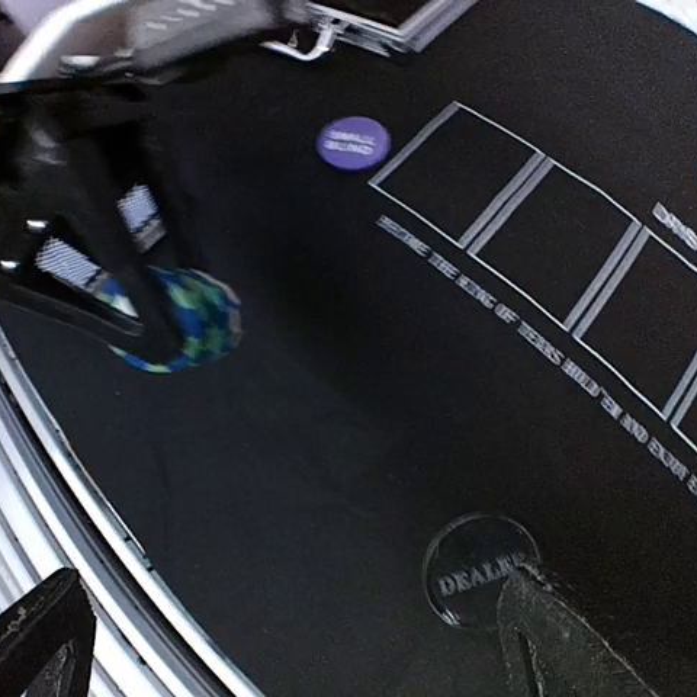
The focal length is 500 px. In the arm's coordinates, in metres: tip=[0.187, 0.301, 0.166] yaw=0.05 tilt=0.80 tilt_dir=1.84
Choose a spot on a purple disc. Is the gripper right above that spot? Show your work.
Purple disc: pixel (353, 144)
Going straight down, the gripper lands at: (367, 545)
Gap right in the image: about 0.010 m (as if seen from straight overhead; perspective puts the point's pixel left of the landing spot)
Gap up in the image: about 0.247 m
Image right, in the arm's axes = (cos(yaw), sin(yaw)) = (cos(0.05), sin(0.05)) = (0.999, 0.050)
Image up, in the arm's axes = (-sin(yaw), cos(yaw)) = (-0.050, 0.999)
Move = gap right * image right + gap up * image up = 0.010 * (0.999, 0.050) + 0.247 * (-0.050, 0.999) = (-0.002, 0.247) m
Goal = tip + move = (0.187, 0.301) + (-0.002, 0.247) = (0.185, 0.548) m
Length of the move = sqrt((-0.002)^2 + 0.247^2) = 0.247 m
Lined up (within 0.02 m)? 0.247 >= 0.02, so no
